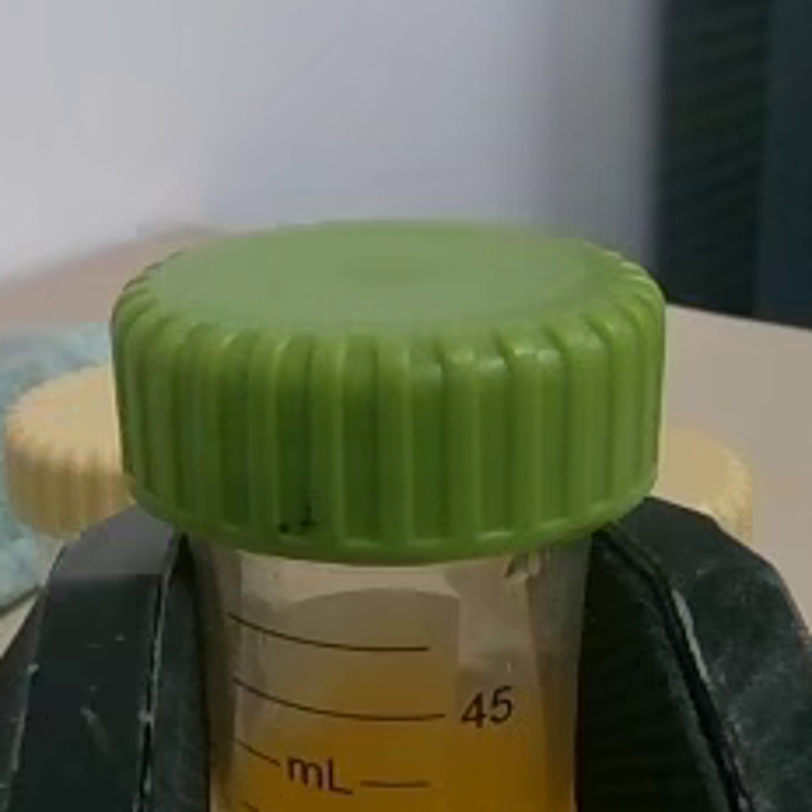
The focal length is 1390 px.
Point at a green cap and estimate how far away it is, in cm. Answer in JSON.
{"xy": [337, 390], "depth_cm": 6.9}
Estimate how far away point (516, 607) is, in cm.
8.1
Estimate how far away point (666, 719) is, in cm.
7.1
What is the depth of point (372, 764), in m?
0.083
